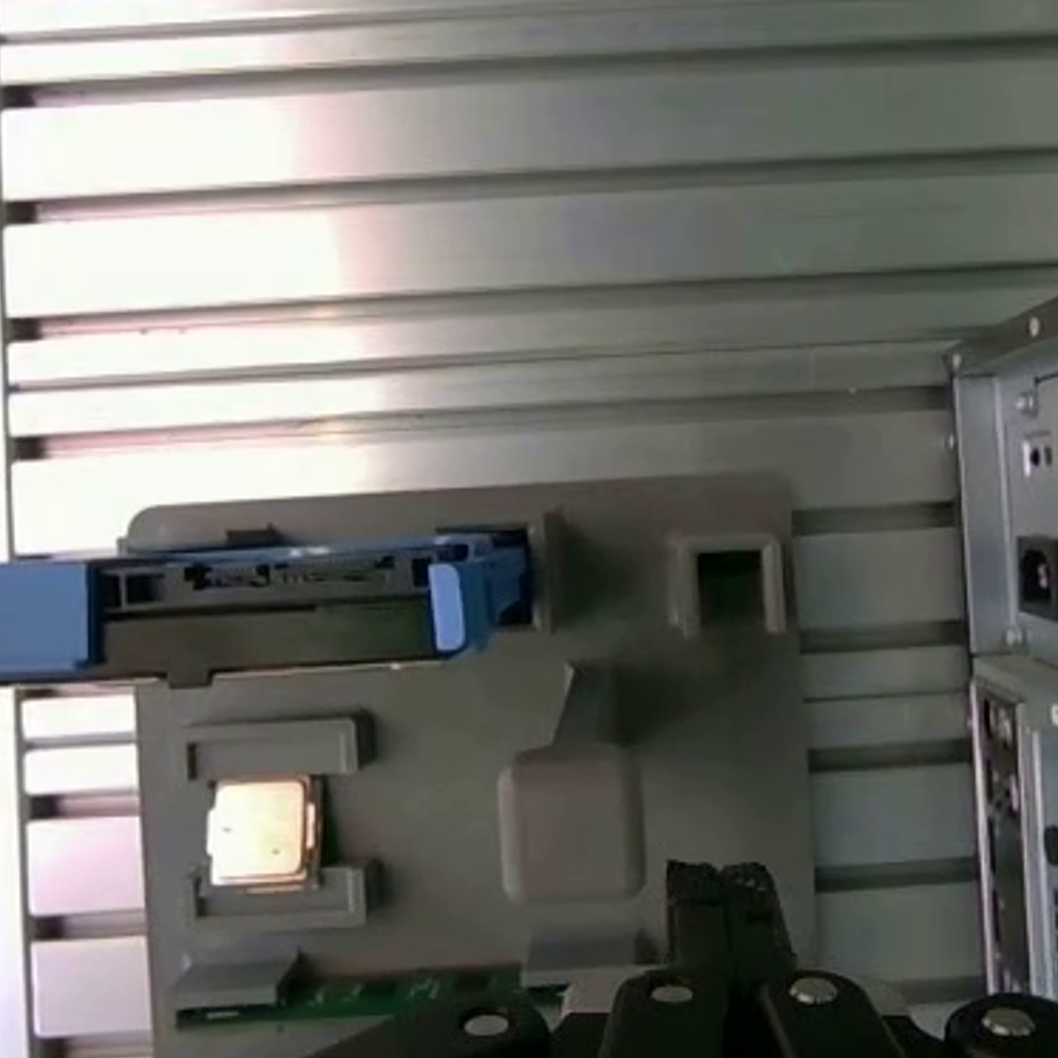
the processor chip_width ... 34 mm
